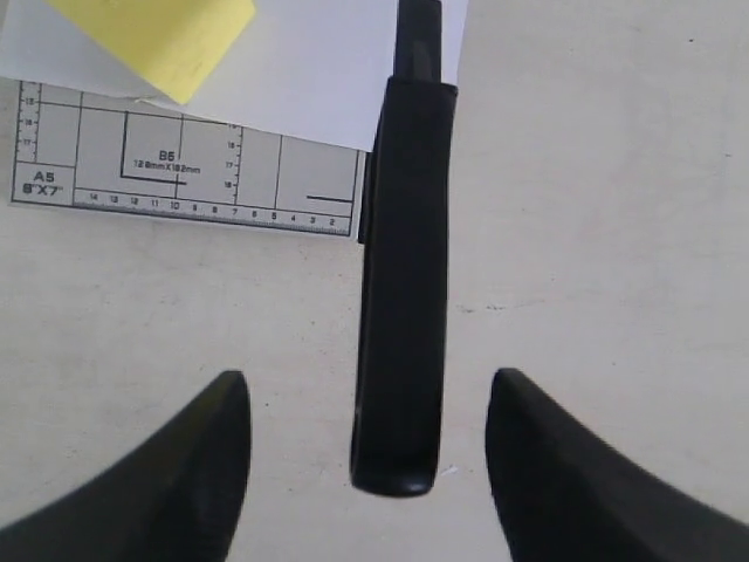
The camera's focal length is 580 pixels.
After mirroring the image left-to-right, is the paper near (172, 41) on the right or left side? Right.
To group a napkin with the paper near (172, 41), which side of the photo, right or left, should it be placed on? Left.
